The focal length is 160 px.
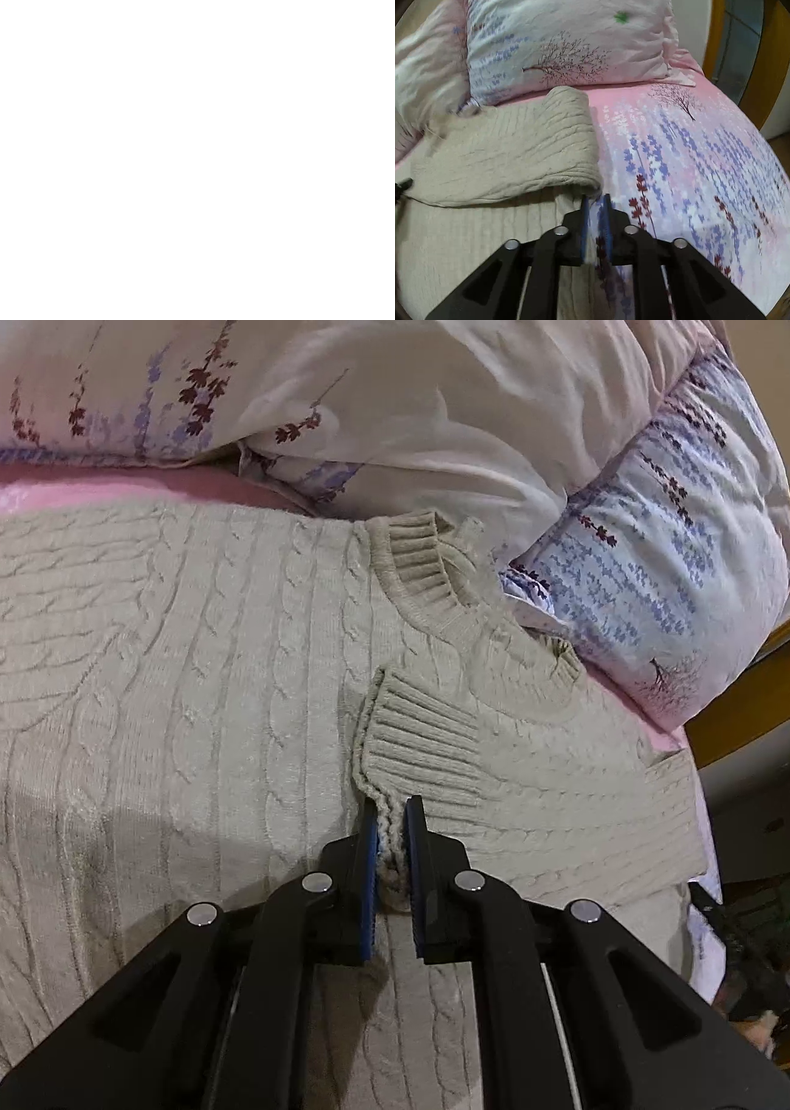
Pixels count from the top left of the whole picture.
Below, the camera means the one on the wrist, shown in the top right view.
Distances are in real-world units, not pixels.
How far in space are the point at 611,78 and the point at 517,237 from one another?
0.858 feet

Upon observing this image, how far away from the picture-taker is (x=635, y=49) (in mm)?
212

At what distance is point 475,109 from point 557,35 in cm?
20.8

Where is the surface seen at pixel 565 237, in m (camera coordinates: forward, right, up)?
(0.072, -0.014, -0.038)

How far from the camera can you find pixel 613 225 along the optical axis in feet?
0.272

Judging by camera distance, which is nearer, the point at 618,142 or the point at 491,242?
the point at 491,242

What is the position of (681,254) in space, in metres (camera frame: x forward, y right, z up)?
(0.055, 0.039, -0.042)

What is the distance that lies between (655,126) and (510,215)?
19.3 cm

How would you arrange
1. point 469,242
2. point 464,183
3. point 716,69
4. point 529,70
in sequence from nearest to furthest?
point 469,242, point 464,183, point 529,70, point 716,69

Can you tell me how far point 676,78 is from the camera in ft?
0.905

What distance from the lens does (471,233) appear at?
117 mm

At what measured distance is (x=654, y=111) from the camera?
0.214 meters

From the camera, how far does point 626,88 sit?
10.14 inches

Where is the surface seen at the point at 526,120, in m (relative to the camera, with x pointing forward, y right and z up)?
(0.198, -0.088, 0.052)

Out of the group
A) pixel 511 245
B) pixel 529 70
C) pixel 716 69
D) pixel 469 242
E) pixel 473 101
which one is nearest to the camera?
pixel 511 245

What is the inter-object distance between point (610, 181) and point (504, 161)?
0.370 feet

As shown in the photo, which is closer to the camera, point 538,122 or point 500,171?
point 500,171

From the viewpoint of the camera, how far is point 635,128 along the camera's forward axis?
195 millimetres

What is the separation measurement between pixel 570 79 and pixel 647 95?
0.131 metres

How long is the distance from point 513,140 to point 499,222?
0.095 metres

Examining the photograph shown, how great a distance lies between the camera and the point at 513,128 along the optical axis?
20.2 cm

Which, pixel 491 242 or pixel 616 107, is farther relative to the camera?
pixel 616 107

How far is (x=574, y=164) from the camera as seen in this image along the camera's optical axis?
0.130m
